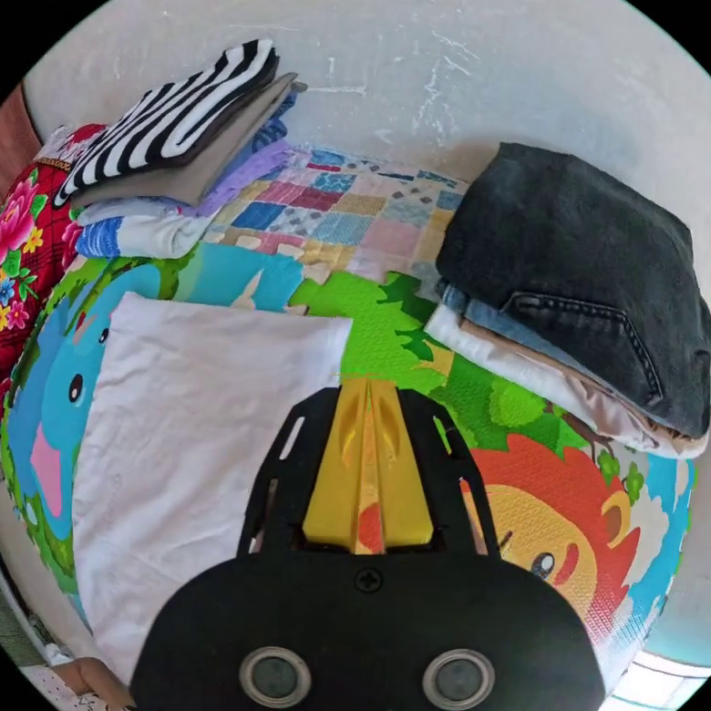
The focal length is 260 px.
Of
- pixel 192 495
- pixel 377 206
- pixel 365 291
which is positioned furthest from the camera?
pixel 377 206

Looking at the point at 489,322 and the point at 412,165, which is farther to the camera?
the point at 412,165

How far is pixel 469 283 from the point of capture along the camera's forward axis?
24.2 centimetres

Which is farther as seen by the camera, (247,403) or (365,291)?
(365,291)

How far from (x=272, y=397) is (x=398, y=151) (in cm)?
61.1

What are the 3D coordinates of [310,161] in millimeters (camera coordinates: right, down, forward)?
(-123, -510, 569)

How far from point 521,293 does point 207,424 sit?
1.238 ft

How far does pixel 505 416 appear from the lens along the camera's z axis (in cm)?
29.5

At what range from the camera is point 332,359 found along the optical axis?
32.5 cm

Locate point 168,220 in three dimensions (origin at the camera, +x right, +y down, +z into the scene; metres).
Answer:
(-0.362, -0.269, 0.388)

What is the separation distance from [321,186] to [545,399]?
617 millimetres

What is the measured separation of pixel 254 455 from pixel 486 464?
27.6cm

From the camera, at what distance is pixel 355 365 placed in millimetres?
332

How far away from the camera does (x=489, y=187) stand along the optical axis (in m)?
0.251

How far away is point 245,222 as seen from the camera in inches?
18.68

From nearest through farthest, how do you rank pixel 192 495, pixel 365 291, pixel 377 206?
pixel 192 495 → pixel 365 291 → pixel 377 206

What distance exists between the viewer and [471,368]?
32.5 cm

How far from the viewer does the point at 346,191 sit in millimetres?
515

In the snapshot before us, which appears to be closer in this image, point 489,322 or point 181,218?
point 489,322

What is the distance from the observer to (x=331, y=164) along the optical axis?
0.566m

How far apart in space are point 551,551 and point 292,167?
0.924 meters

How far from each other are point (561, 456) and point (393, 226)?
476 mm

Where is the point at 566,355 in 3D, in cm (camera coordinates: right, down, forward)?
(24.3, -0.6, 23.5)
